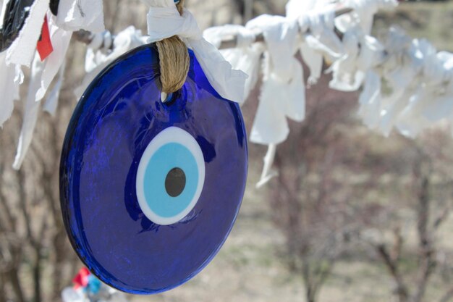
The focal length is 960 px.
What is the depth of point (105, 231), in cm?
69.2
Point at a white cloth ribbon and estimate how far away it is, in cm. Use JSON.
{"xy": [30, 112], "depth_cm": 83.4}
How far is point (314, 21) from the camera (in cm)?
98.6
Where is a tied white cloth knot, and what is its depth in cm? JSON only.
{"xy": [278, 86], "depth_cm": 104.6}
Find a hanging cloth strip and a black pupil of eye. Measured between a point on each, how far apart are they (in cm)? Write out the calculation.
Hanging cloth strip: at (240, 52), depth ≈ 100.2 cm
Black pupil of eye: at (175, 182), depth ≈ 71.8 cm
Offset in the image plane ≈ 13.7 cm
Depth offset = 100.2 − 71.8 = 28.4 cm
Total distance = √(offset in the image plane² + depth offset²) = √(13.7² + 28.4²) = 31.5 cm
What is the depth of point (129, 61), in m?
0.69
